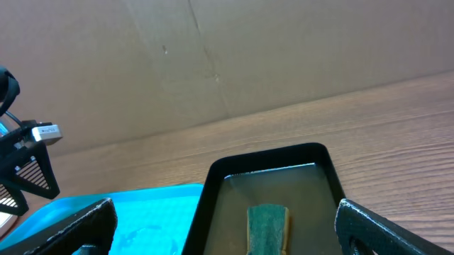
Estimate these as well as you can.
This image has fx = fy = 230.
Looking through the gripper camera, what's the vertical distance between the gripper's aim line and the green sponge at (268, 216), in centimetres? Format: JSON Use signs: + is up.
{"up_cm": -14}
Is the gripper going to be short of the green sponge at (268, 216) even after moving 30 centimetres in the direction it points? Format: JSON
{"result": false}
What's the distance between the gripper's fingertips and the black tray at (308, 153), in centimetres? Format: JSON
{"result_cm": 30}
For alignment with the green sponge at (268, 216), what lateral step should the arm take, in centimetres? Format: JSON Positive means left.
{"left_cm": -5}
